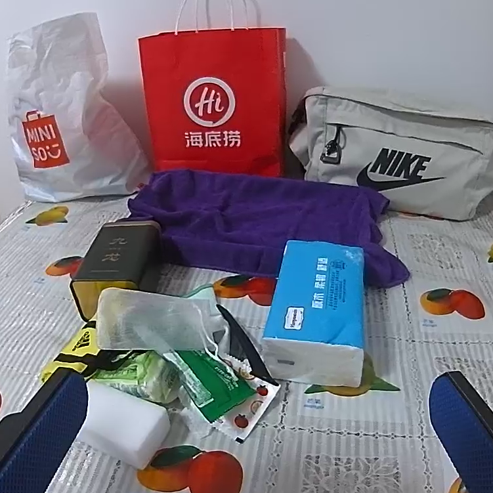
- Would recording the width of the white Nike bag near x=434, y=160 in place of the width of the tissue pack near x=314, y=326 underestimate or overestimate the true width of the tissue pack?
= overestimate
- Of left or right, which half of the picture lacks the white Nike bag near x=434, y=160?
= left
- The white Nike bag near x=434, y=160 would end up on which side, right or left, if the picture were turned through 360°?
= right
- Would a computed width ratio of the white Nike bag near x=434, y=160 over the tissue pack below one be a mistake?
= yes
